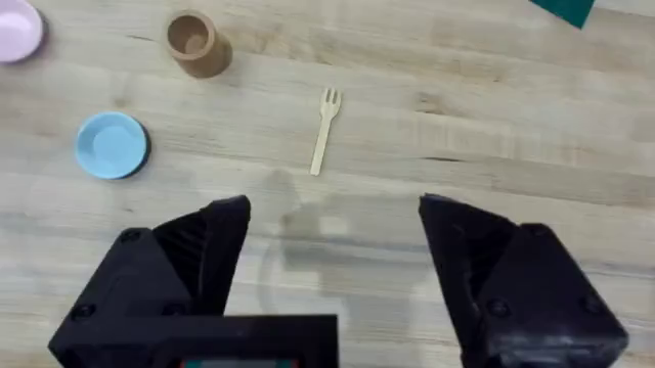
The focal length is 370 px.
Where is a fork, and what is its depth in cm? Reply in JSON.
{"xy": [331, 98], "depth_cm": 47.2}
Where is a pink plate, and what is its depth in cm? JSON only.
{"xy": [22, 25], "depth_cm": 44.3}
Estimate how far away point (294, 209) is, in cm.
46.0
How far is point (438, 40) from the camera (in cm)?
49.6
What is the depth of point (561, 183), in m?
0.494
